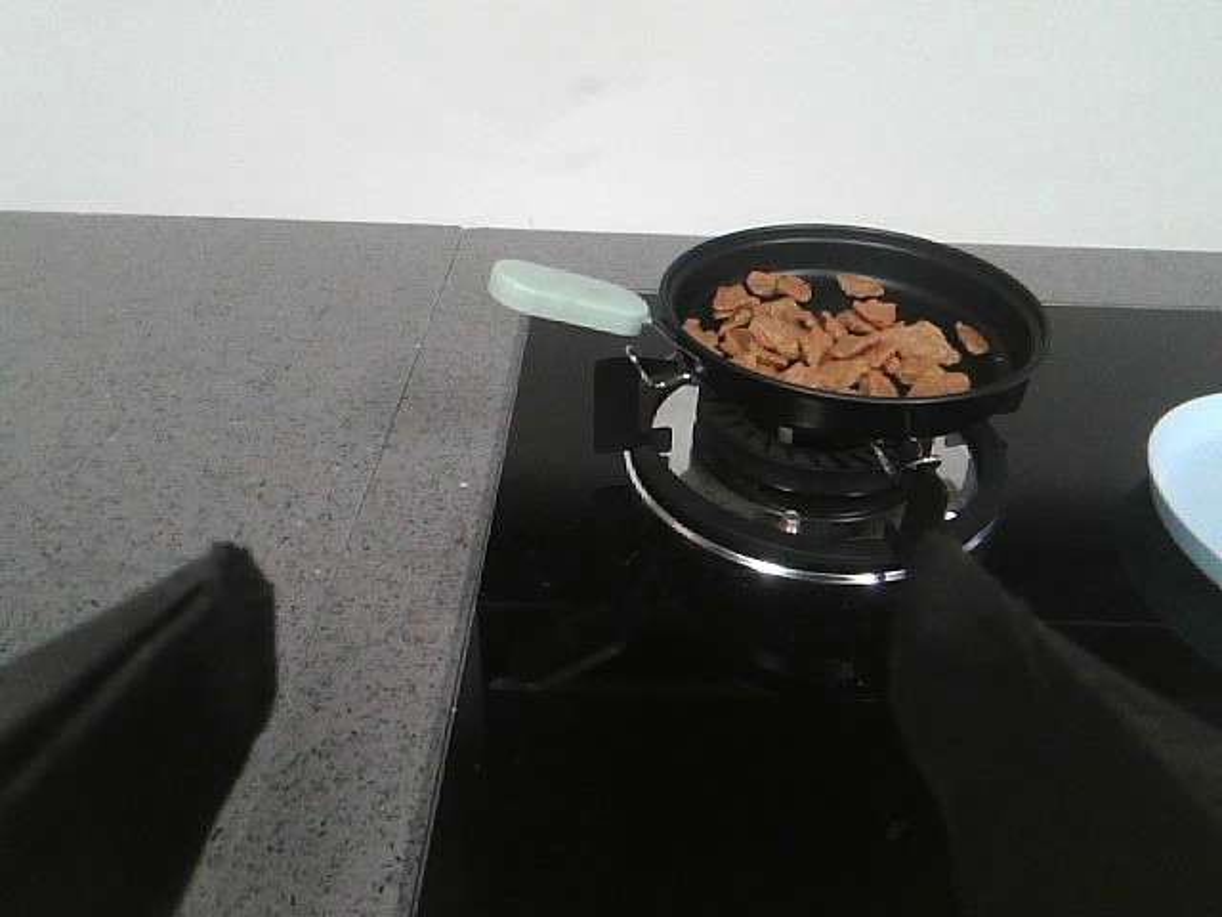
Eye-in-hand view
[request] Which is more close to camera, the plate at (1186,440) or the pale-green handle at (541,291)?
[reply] pale-green handle
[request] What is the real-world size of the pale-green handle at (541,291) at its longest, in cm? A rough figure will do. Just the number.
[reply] 6
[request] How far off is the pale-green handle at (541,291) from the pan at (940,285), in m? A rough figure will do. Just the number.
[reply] 0.21
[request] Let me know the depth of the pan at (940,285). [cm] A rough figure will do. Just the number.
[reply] 45
